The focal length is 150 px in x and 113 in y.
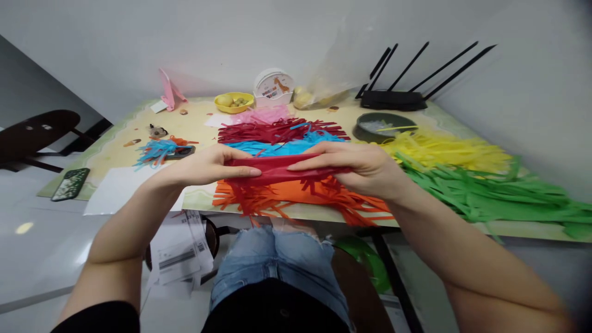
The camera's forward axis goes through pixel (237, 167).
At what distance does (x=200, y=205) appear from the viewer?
40.9 centimetres

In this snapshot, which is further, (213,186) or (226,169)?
(213,186)

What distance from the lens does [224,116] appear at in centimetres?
66.7

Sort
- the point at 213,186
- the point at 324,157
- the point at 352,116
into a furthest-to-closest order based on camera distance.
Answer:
the point at 352,116
the point at 213,186
the point at 324,157

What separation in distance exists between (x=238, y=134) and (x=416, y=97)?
29.65 inches

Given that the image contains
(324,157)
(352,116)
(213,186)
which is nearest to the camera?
(324,157)

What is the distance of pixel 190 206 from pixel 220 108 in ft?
1.934

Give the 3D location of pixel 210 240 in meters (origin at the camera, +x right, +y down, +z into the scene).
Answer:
(-0.112, 0.402, 0.612)

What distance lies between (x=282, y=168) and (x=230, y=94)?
2.214 feet

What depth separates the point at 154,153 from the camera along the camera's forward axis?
1.721ft

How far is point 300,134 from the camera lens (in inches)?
21.57

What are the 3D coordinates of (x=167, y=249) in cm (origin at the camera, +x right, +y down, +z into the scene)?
(-28.4, 44.0, 59.5)

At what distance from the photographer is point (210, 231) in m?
0.636

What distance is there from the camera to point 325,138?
1.550 ft

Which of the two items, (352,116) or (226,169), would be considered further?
(352,116)

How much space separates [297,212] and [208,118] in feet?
2.085

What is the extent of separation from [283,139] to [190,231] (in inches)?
25.10

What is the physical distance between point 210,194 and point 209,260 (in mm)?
391

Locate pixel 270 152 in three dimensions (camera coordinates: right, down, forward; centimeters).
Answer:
(10.6, -6.4, 47.8)

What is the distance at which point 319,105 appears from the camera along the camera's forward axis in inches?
25.08

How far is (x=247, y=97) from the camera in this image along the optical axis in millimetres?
709

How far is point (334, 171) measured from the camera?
165 millimetres

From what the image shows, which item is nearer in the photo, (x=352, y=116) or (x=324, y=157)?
(x=324, y=157)
